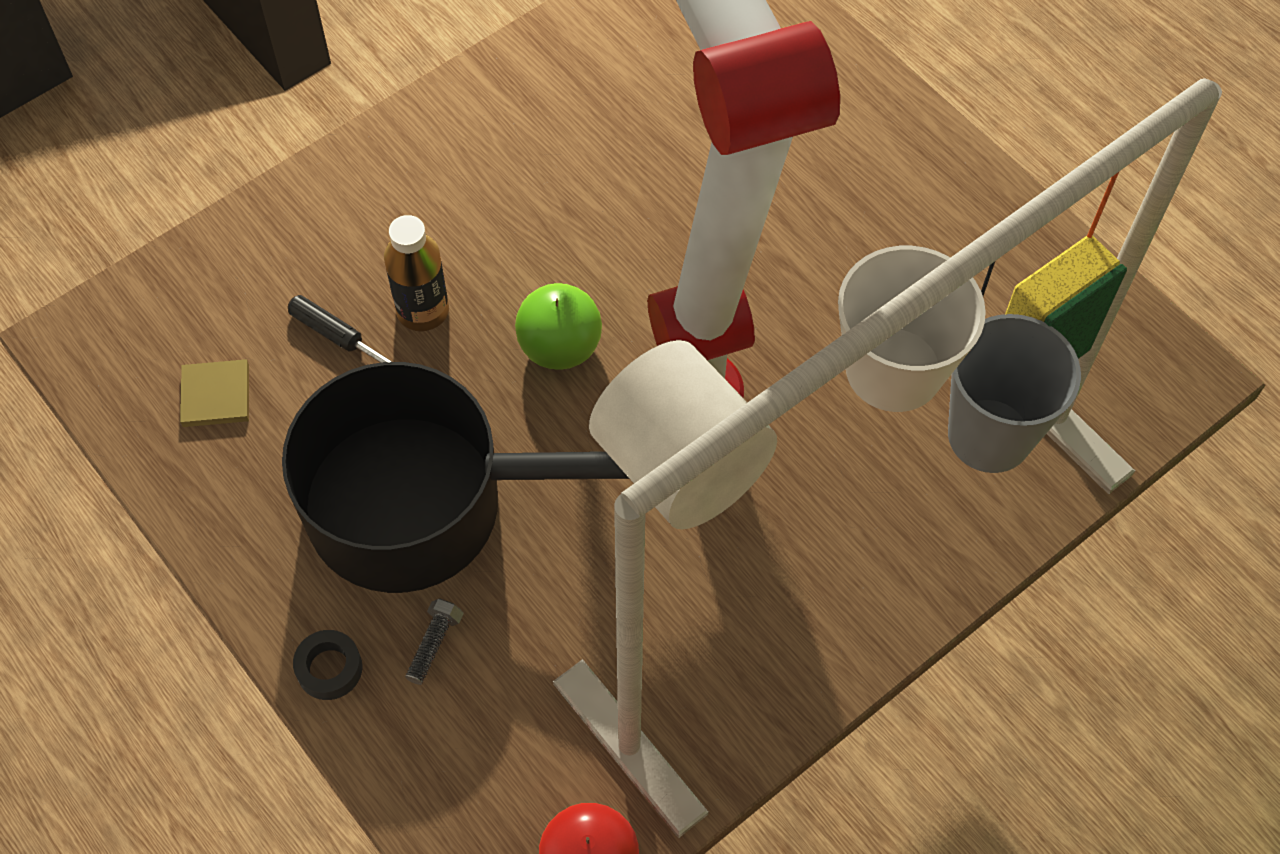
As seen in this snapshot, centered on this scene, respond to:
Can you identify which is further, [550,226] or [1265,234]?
[1265,234]

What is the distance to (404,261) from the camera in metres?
1.46

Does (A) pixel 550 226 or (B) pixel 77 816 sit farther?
(B) pixel 77 816

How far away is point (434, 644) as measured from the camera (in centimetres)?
139.3

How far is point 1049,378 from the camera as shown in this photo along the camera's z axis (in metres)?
1.17

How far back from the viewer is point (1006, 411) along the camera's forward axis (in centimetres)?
122.0

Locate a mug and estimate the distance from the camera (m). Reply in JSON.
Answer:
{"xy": [671, 420], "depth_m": 1.010}

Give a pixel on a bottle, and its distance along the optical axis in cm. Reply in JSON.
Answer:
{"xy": [415, 275], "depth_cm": 147.2}

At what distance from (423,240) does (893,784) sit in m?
1.20

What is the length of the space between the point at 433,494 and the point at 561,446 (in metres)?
0.12

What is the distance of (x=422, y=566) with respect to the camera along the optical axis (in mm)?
1392

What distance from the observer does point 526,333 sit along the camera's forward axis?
148.7 centimetres

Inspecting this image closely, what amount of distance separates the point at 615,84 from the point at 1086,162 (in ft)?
2.30

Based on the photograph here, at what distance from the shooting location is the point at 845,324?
3.441 feet

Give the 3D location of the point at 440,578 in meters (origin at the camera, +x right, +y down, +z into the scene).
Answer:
(-0.165, 0.126, 1.428)

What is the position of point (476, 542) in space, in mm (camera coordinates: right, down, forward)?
(-135, 96, 1426)

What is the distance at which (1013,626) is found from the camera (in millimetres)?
2428

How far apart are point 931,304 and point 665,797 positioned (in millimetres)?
500

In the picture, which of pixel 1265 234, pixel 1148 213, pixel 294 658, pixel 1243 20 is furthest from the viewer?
pixel 1243 20
